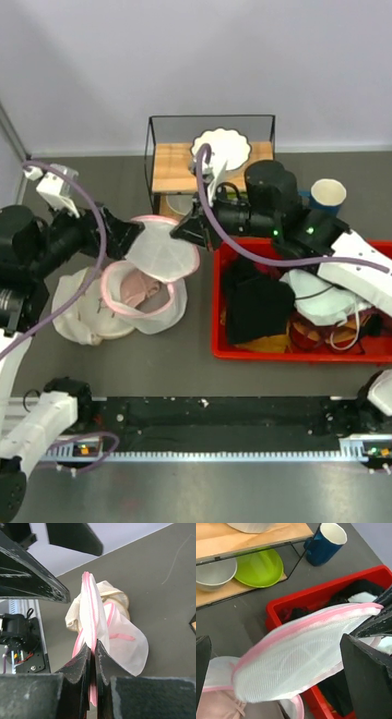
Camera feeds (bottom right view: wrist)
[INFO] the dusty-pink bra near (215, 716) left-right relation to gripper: left
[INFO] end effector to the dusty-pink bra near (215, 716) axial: 3.3 cm
